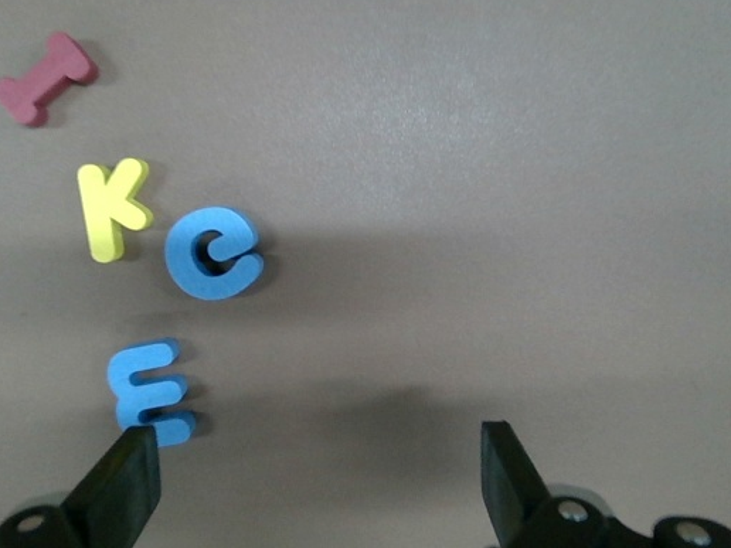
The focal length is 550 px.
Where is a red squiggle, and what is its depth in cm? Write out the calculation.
Location: (46, 75)
Edges: (8, 113), (82, 49)
Size in pixels = sqrt((82 - 8)^2 + (113 - 49)^2) = 98 px
True size ≈ 3.3 cm
Depth = focal length * true size / size in pixels = 550 * 3.3 / 98 = 18.5 cm
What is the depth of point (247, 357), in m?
0.192
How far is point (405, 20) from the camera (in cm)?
18.5
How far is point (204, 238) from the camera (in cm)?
18.7
